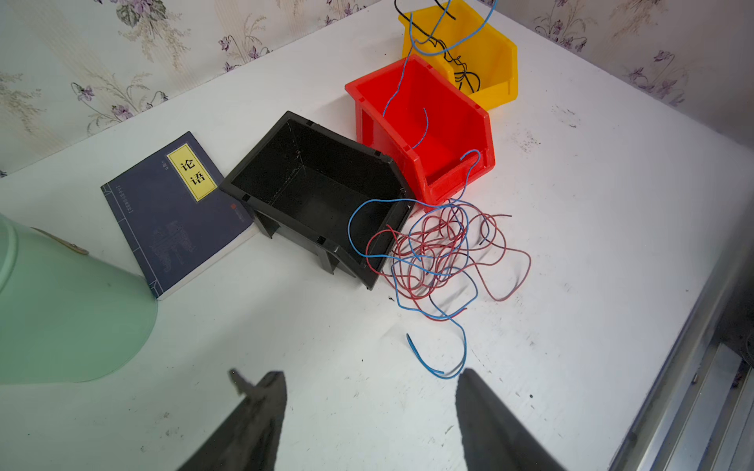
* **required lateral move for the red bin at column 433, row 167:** Right.
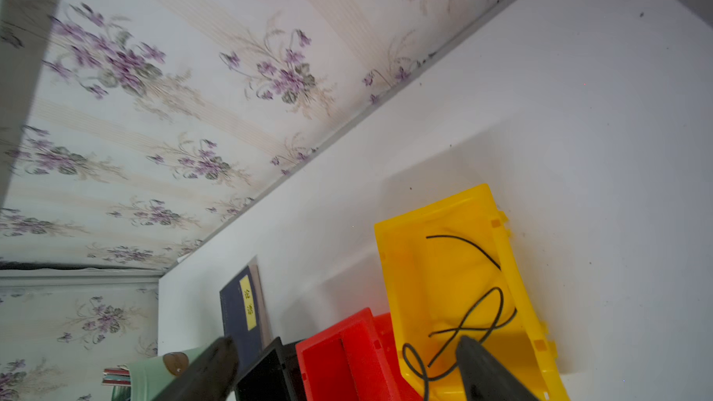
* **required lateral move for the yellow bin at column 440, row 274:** Right.
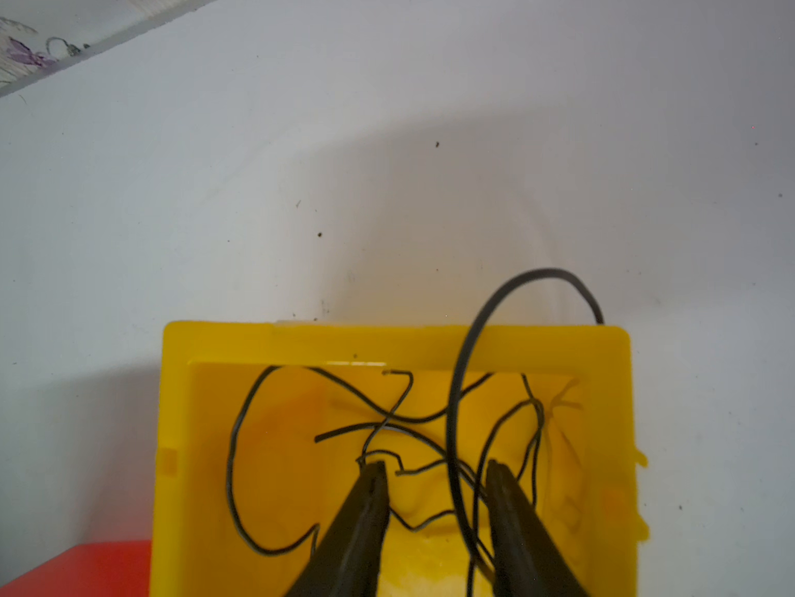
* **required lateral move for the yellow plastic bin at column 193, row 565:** Left.
